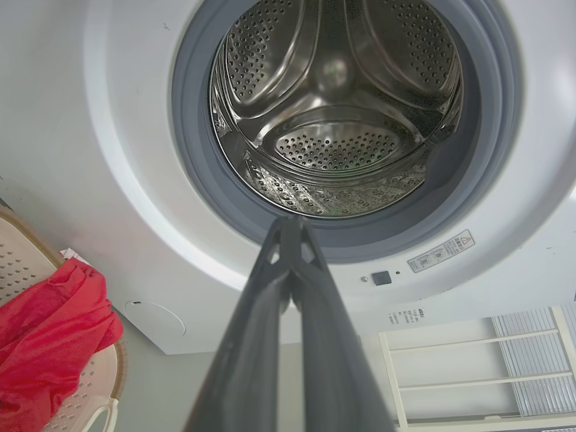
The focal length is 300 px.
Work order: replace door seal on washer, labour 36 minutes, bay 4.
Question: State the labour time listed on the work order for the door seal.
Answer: The listed labour time is 36 minutes.

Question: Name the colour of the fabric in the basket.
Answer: The fabric in the basket is red.

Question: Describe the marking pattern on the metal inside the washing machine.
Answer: The metal inside the washing machine is dotted with many small round holes.

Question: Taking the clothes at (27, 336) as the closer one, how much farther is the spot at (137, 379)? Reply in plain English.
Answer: Just about 0.218 metres.

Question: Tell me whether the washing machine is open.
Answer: Yes, the washing machine is open.

